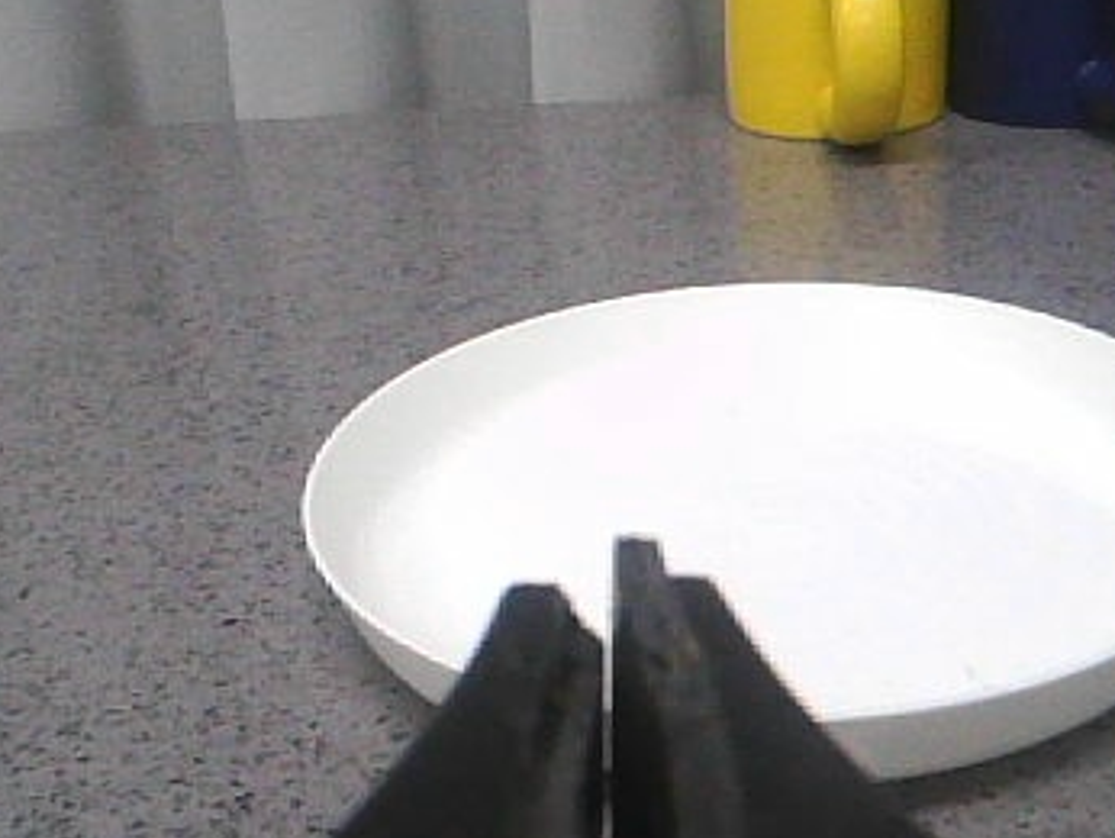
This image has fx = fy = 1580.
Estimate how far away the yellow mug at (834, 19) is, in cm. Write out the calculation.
Physical size: about 8.2 cm
Edges: (726, 19), (942, 19)
Size in pixels = 942 - 726 = 216 px
Depth = focal length * physical size / size in pixels = 1580 * 8.2 / 216 = 60.0 cm
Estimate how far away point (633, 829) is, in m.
0.107
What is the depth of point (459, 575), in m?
0.313
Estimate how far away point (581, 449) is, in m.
0.361
